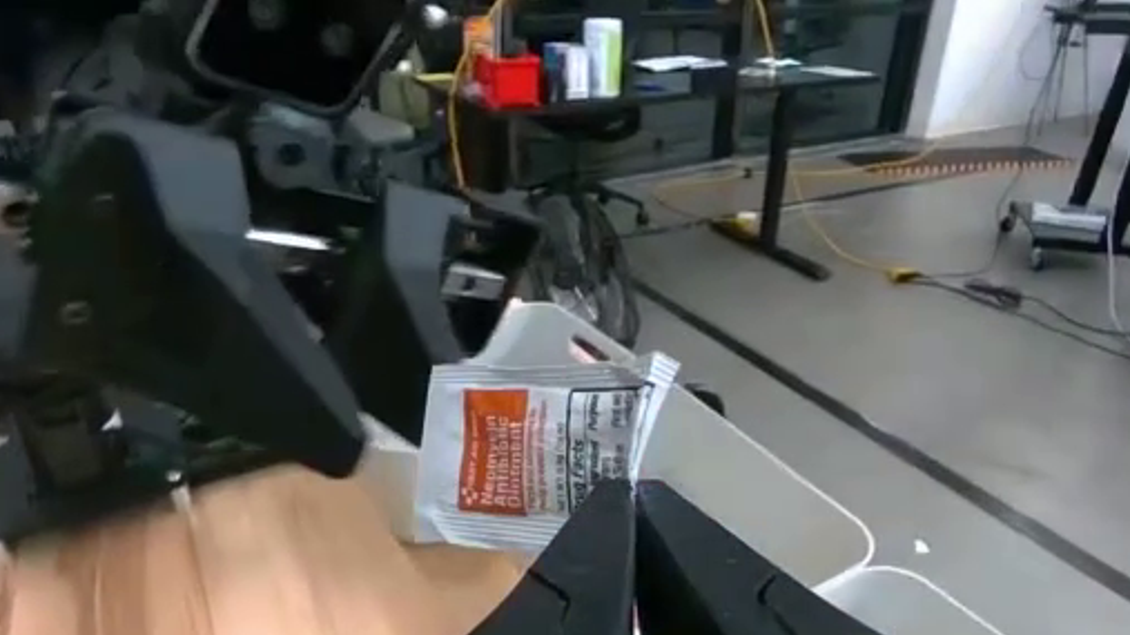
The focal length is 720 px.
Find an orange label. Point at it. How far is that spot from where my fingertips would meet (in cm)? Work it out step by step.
Where the fingertips would meet: pixel (641, 507), depth ≈ 10.9 cm
Orange label: pixel (495, 408), depth ≈ 14.7 cm
Ahead = object depth − fingertip depth = 14.7 − 10.9 = 3.8 cm
Right of the fingertips ≈ -2.6 cm
Down from the fingertips ≈ -1.4 cm
Straight-line distance = √(ahead² + right² + down²) = √(3.8² + (-2.6)² + (-1.4)²) = 4.8 cm
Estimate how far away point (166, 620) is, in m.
0.406
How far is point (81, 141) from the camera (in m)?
0.131
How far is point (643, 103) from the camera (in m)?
2.393
